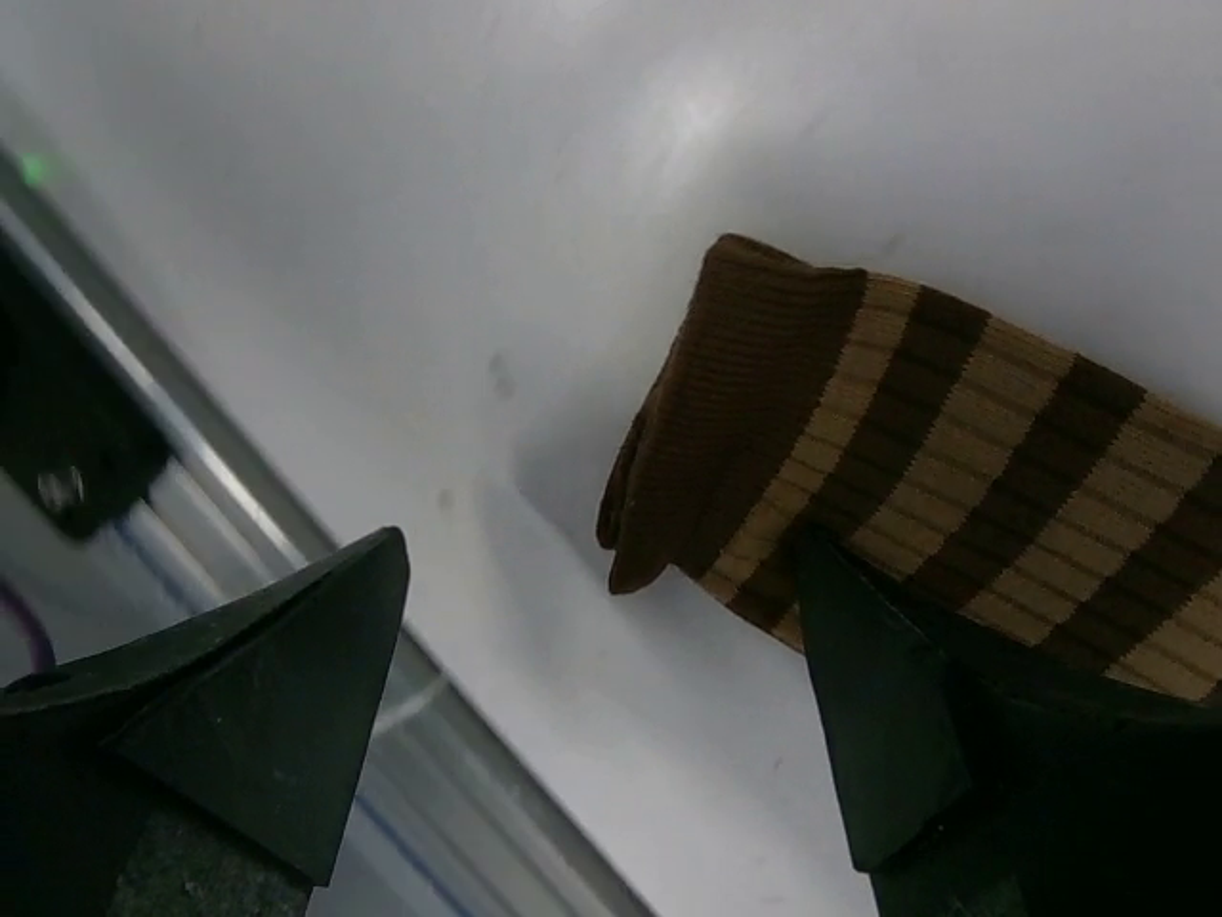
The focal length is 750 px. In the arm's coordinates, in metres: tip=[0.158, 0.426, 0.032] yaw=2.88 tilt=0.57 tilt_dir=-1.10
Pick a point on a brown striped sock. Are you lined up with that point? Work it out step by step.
Brown striped sock: pixel (1003, 472)
Going straight down, the gripper lands at: (605, 540)
Gap right in the picture ≈ 0.069 m
Gap up in the picture ≈ 0.026 m
Picture right, in the arm's axes = (cos(yaw), sin(yaw)) = (cos(2.88), sin(2.88)) = (-0.966, 0.259)
Picture up, in the arm's axes = (-sin(yaw), cos(yaw)) = (-0.259, -0.966)
Move = gap right × picture right + gap up × picture up = 0.069 × (-0.966, 0.259) + 0.026 × (-0.259, -0.966) = (-0.073, -0.007) m
Target = tip + move = (0.158, 0.426) + (-0.073, -0.007) = (0.085, 0.419) m
Length of the move = √((-0.073)² + (-0.007)²) = 0.073 m
Lined up (within 0.02 m)? 0.073 ≥ 0.02, so no
